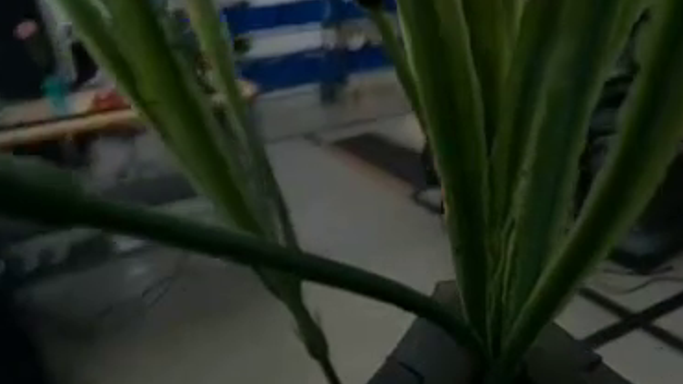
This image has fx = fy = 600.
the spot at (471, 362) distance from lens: 7.4 cm
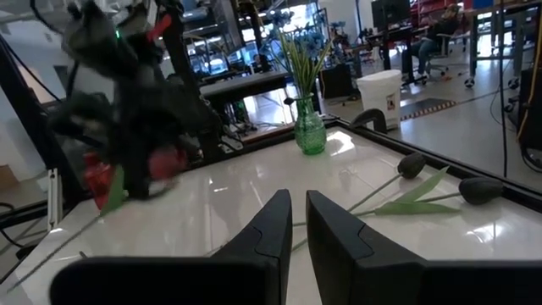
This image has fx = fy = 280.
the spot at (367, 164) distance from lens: 52.6 cm
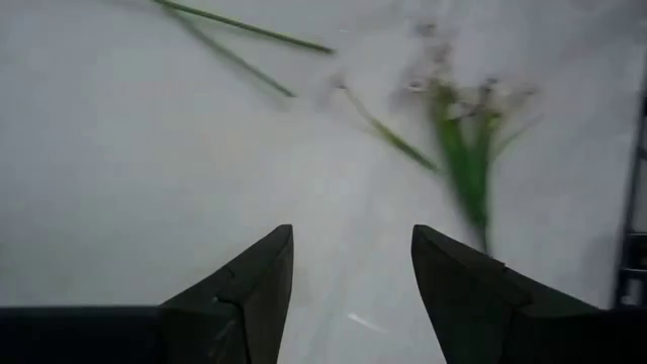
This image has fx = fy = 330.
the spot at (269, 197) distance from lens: 29.0 cm
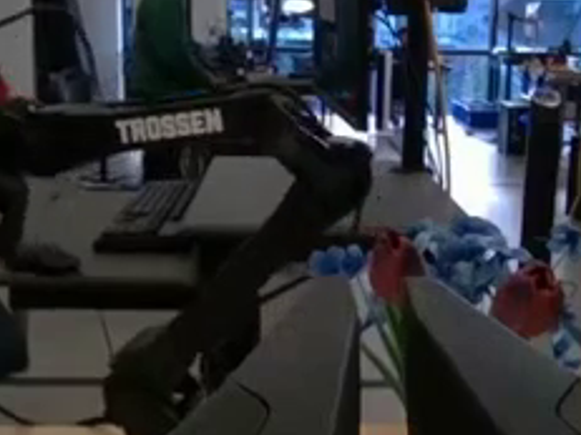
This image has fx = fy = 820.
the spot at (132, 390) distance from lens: 73.7 cm
